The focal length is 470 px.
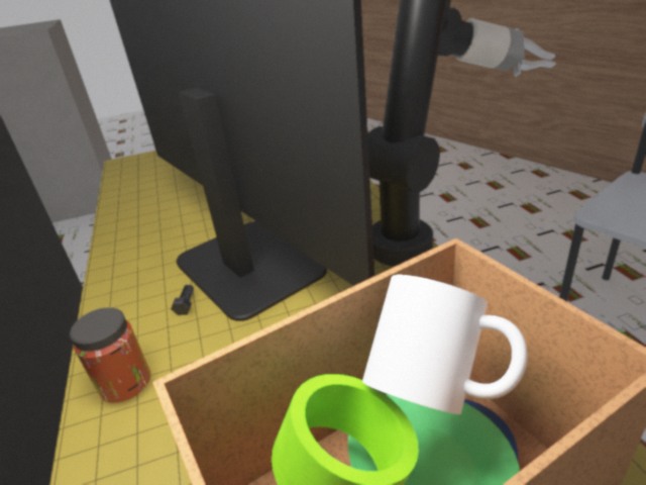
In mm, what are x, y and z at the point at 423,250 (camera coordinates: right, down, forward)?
(149, 11, 705)

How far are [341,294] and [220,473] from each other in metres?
0.193

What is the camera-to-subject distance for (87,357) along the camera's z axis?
0.506 meters

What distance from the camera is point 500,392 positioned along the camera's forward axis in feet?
1.111

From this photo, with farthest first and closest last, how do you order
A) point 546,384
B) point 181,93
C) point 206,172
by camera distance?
point 206,172, point 181,93, point 546,384

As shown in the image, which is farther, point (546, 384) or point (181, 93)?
point (181, 93)

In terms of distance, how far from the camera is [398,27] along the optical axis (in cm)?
59.9

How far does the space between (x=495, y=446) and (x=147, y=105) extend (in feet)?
2.394

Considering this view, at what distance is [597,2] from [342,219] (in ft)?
7.924

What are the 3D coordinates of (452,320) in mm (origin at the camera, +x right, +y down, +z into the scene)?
(94, 57, 345)

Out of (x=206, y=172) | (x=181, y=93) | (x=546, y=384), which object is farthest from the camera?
(x=206, y=172)

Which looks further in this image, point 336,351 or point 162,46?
point 162,46

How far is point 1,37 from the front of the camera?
225.9 cm

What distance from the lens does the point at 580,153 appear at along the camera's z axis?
8.432 feet

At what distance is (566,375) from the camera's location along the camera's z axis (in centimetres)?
39.5

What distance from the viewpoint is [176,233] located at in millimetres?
867

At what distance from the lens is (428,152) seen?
64.1cm

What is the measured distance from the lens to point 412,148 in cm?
61.7

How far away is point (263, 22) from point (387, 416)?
36.1 centimetres

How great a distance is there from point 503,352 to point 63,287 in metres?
1.131

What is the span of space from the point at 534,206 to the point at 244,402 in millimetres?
2308

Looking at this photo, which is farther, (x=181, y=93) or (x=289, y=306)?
(x=289, y=306)

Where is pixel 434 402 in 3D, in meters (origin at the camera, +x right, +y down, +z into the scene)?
(0.079, 0.113, 0.335)
